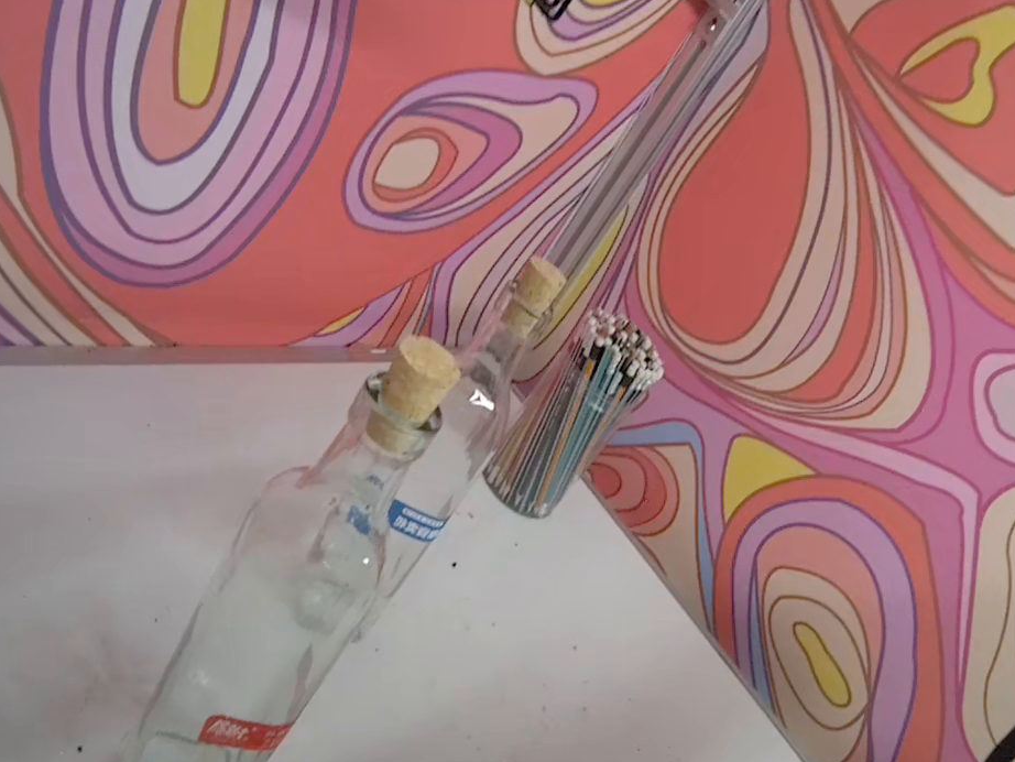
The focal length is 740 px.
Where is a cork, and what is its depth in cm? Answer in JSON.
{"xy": [426, 374], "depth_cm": 24.7}
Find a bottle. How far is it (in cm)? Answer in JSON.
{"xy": [294, 585], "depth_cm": 28.1}
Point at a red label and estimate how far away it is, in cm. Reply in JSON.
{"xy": [228, 732], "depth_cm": 31.4}
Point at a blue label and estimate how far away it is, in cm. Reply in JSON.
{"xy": [418, 525], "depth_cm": 44.1}
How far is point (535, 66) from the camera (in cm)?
66.8
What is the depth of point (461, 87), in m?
0.629
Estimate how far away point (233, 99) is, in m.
0.504
